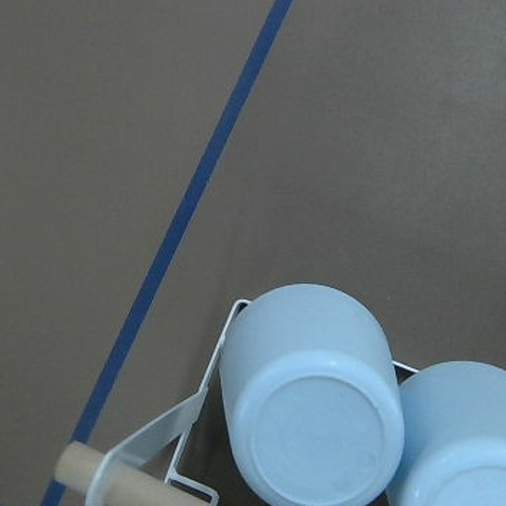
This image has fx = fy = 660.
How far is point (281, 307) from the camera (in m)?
0.256
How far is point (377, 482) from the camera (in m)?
0.215
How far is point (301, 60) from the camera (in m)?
0.398
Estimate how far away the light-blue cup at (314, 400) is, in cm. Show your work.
True size ≈ 5.7 cm
Edge pixels: (225, 414), (397, 389)
Size in the image = √((397 - 225)² + (414 - 389)²) = 174 px
Distance = focal length · true size / size in the image = 660 · 5.7 / 174 = 21.6 cm
